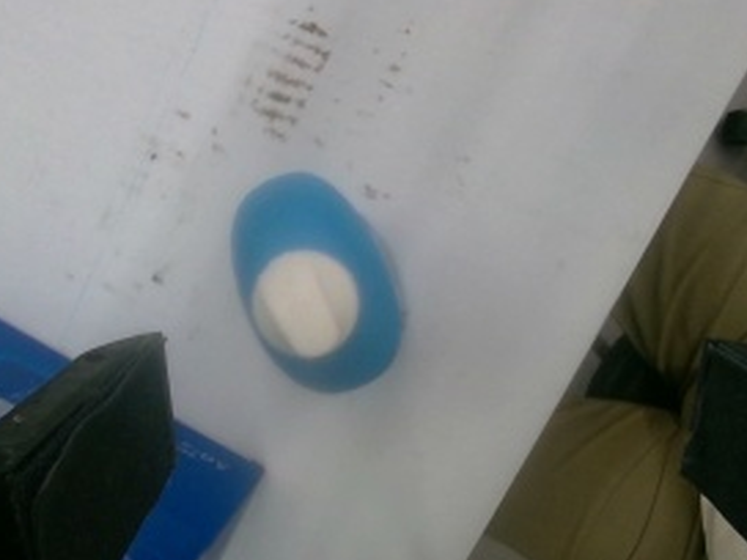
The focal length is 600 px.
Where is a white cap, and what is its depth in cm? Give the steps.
Location: (303, 303)
Edge pixels: (304, 251), (304, 355)
Apparent size = 355 − 251 = 104 px
Physical size ≈ 3.2 cm
Depth = focal length × physical size / apparent size = 600 × 3.2 / 104 = 18.5 cm
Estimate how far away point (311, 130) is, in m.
0.36
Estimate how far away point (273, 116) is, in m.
0.36
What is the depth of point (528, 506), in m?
0.51
